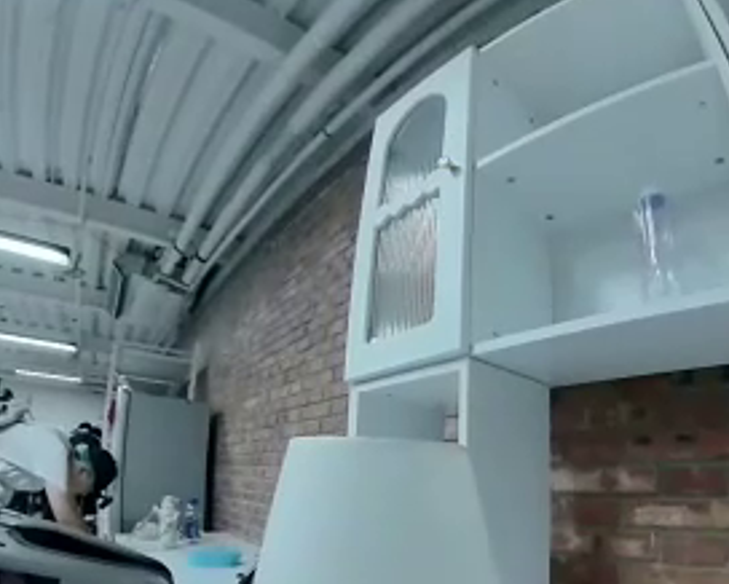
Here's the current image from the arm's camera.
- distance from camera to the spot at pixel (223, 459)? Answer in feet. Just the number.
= 7.4
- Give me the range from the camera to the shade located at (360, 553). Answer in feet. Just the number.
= 0.7
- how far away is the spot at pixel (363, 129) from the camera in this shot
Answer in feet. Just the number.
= 6.3
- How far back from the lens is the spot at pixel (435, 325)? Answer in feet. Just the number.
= 1.9
